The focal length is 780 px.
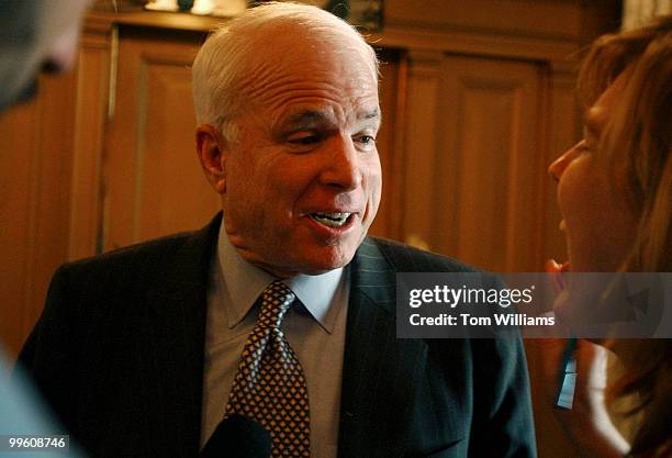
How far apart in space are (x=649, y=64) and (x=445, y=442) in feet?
1.42

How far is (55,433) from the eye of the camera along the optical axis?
753mm

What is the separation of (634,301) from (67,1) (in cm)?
68

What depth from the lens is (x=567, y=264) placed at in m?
0.87

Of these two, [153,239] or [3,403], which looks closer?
[3,403]

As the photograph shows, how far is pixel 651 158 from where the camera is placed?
75 cm

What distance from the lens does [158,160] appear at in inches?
35.7

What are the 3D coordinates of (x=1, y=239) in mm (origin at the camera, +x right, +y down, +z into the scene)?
(-315, 10, 739)

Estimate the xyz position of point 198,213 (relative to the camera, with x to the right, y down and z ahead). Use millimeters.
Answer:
(-168, -19, 958)

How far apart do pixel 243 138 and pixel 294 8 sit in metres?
0.16

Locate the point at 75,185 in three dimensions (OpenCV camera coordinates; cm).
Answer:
(-27, -5, 81)

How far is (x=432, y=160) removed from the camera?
0.99 meters

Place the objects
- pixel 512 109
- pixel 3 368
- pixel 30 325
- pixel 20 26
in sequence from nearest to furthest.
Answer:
pixel 20 26 → pixel 3 368 → pixel 30 325 → pixel 512 109

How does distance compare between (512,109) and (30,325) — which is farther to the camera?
(512,109)

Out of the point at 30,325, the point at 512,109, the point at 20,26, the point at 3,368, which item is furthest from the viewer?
the point at 512,109

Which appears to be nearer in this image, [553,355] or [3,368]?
[3,368]

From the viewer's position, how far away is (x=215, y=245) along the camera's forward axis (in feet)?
3.04

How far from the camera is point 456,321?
0.86m

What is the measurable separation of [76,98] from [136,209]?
17cm

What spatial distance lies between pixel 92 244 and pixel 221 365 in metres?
0.19

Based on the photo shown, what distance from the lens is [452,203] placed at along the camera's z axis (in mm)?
988

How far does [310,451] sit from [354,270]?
208 millimetres

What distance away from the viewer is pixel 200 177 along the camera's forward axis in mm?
928
